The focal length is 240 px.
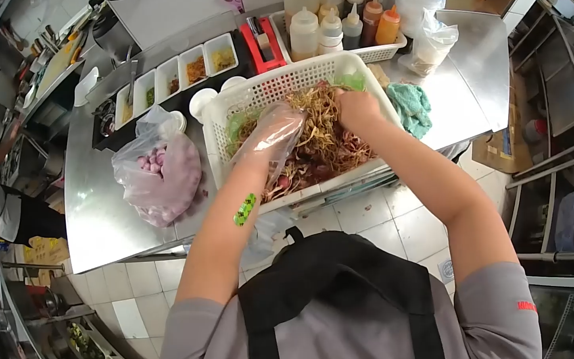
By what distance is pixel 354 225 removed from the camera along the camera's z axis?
1.24m

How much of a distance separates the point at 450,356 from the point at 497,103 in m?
0.72

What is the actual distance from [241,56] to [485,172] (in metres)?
1.51

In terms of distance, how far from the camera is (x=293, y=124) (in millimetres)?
395

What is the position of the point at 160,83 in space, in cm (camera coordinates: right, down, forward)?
(-33.8, -24.6, 54.1)

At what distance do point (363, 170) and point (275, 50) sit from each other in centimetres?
34.1

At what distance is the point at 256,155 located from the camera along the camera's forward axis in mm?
364

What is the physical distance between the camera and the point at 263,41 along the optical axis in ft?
1.66

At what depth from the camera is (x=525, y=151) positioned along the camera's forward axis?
3.344 ft

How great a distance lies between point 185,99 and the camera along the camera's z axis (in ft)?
1.75

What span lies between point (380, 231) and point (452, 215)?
1020 millimetres

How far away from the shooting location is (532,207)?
777 mm

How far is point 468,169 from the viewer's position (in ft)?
3.90

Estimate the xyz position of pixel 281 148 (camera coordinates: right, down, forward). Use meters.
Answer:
(-0.010, -0.049, 0.389)

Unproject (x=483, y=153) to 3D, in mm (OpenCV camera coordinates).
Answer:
(1247, -180, 1184)

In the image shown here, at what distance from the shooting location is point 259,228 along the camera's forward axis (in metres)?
0.76

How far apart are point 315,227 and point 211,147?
943mm

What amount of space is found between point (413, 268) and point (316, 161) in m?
0.26
